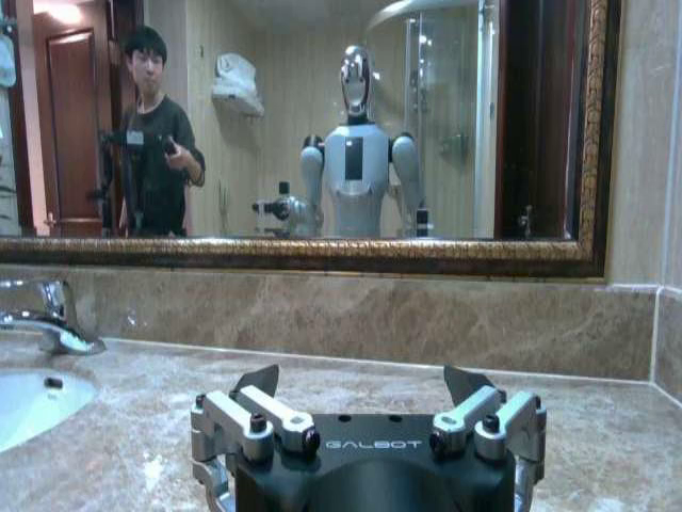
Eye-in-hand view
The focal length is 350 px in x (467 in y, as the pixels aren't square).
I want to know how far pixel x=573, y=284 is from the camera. Maybe 23.0 inches.
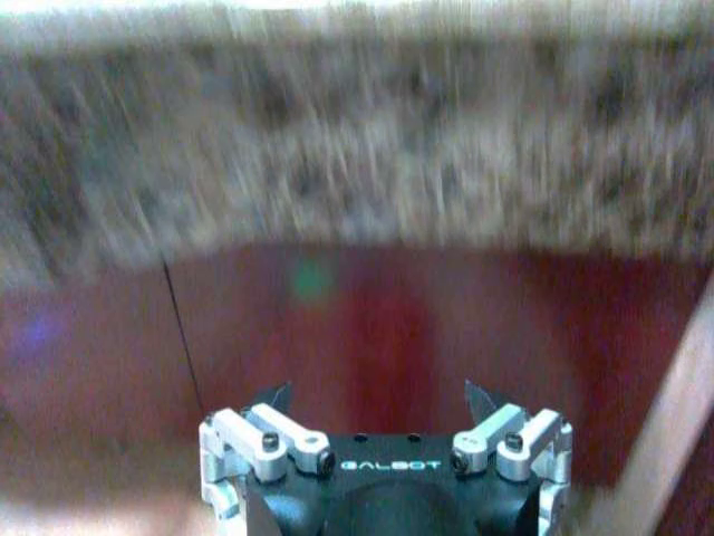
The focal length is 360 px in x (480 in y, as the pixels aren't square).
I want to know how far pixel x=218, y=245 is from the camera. Maybe 18.5 inches.
